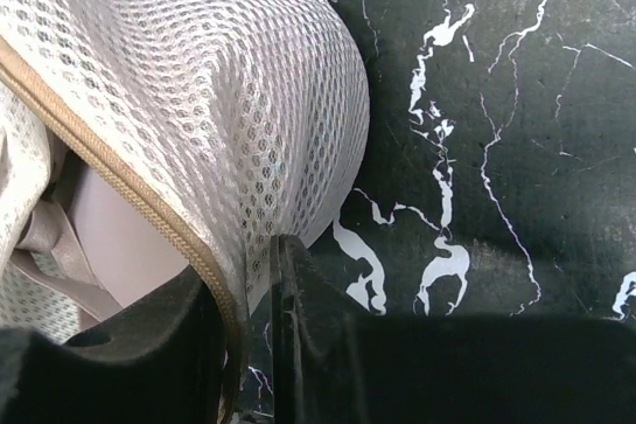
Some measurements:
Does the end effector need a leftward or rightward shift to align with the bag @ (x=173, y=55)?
left

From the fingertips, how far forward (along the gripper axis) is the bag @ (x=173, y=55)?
~0.022 m

